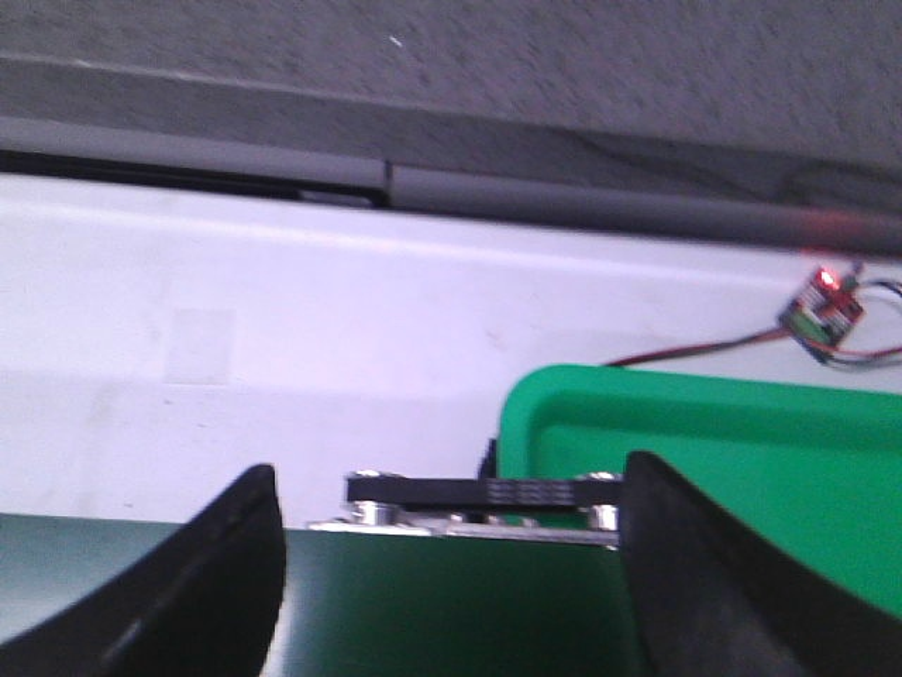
Query: I need the distance between the fingertips and the green tray at [799, 459].
A: 29.9 centimetres B: 56.2 centimetres
Result: A
